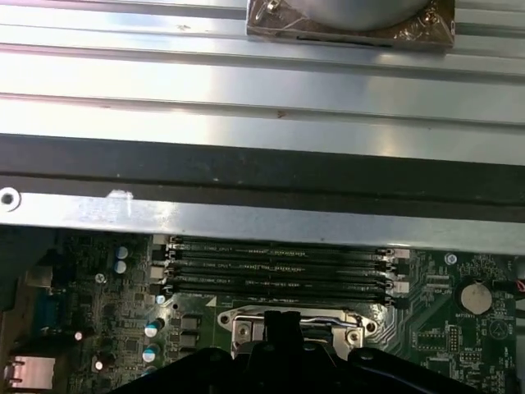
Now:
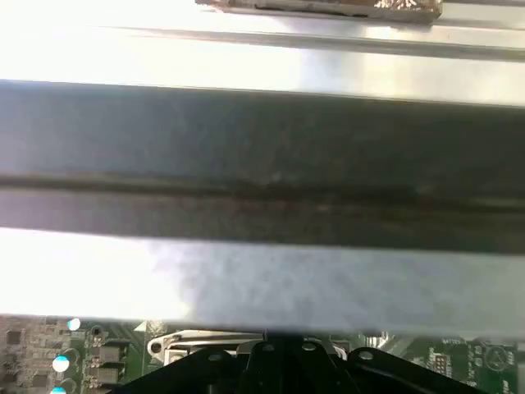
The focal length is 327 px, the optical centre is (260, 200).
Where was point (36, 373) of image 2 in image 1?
[128, 338]
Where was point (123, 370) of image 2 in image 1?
[198, 337]
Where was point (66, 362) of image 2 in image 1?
[155, 329]
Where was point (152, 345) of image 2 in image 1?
[222, 317]
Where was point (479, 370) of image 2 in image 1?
[484, 339]
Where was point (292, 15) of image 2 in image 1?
[327, 44]
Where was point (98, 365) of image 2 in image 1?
[177, 333]
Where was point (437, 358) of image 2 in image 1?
[451, 328]
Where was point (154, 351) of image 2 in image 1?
[223, 322]
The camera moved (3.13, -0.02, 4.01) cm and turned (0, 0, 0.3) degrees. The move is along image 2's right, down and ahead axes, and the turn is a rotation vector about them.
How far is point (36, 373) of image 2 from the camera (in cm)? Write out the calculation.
Same point in image 1: (128, 338)
Lens distortion: small
Corrected for the turn = (128, 338) rotated by (0, 0, -0.3) degrees = (129, 339)
Parallax in x = 129 - 36 = 93 px
Pixels from centre = 129 - 260 = -131 px
Depth = (focal length * move right - pixels from centre * move ahead) / parallax = (327 * 3.13 - (-131) * 4.01) / 93 = (1023.51 - (-525.31)) / 93 = 1548.82 / 93 = 16.7 cm
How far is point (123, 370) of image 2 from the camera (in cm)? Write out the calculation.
Same point in image 1: (198, 337)
Lens distortion: small
Corrected for the turn = (198, 337) rotated by (0, 0, -0.3) degrees = (199, 337)
Parallax in x = 199 - 123 = 76 px
Pixels from centre = 199 - 260 = -61 px
Depth = (focal length * move right - pixels from centre * move ahead) / parallax = (327 * 3.13 - (-61) * 4.01) / 76 = (1023.51 - (-244.61)) / 76 = 1268.12 / 76 = 16.7 cm
